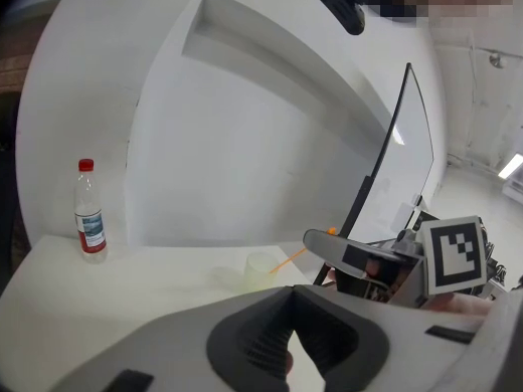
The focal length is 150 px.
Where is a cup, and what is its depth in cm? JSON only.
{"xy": [256, 277], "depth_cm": 32.7}
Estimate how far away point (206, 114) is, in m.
0.41
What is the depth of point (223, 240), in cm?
66.1
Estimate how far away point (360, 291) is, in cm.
16.9
